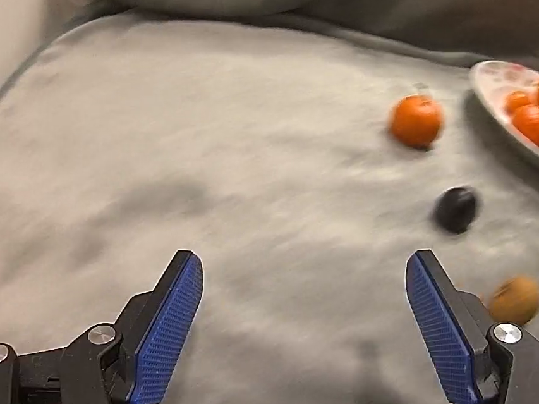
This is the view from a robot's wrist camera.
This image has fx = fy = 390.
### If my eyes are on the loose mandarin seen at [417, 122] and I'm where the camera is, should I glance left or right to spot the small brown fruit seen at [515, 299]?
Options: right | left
right

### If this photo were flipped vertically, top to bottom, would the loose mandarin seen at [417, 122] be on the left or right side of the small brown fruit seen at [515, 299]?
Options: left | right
left

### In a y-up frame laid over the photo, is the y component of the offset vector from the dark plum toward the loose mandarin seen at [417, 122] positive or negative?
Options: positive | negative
positive

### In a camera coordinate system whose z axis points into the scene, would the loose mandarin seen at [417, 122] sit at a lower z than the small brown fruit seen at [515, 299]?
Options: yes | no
no

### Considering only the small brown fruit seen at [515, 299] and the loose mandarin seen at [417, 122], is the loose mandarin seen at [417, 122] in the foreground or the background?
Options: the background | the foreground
the background

